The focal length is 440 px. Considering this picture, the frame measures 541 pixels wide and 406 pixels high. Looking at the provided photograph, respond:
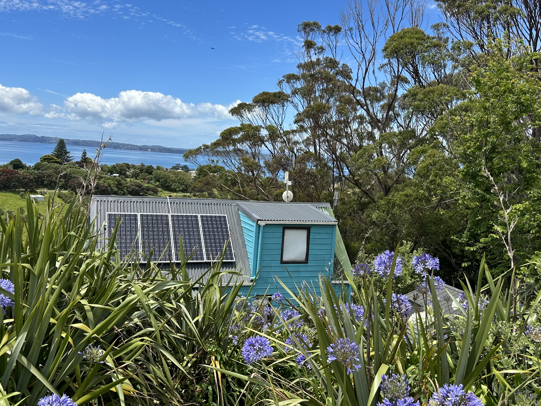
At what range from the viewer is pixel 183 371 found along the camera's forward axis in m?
2.68

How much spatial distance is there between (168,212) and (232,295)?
9.27m

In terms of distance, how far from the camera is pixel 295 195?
960 inches

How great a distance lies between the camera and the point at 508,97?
45.8 ft

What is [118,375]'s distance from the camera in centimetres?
238

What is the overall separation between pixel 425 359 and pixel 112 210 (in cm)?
1063

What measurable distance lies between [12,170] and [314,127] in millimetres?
14780

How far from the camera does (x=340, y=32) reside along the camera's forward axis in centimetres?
2545

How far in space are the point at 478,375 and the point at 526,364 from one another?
490 millimetres

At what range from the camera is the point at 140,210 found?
1184cm

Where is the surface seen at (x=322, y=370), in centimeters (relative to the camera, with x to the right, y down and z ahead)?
(26, 84, 223)

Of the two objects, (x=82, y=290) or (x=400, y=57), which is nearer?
(x=82, y=290)

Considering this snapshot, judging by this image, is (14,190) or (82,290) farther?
(14,190)

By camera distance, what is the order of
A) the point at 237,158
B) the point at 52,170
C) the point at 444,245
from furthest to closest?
the point at 237,158 → the point at 444,245 → the point at 52,170

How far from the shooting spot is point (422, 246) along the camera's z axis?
56.2ft

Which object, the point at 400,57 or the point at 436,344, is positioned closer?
the point at 436,344

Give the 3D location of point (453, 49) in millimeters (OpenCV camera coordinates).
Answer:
(8791, -7417, 20844)

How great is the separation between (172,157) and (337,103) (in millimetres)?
10083

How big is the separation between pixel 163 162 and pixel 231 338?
75.4 feet

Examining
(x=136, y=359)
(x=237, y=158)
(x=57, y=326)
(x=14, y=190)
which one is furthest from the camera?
(x=237, y=158)

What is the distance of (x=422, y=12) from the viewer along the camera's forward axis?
23.8 meters

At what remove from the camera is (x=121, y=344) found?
8.47ft

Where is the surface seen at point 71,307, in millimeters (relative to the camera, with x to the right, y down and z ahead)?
(-1055, 553, 2359)
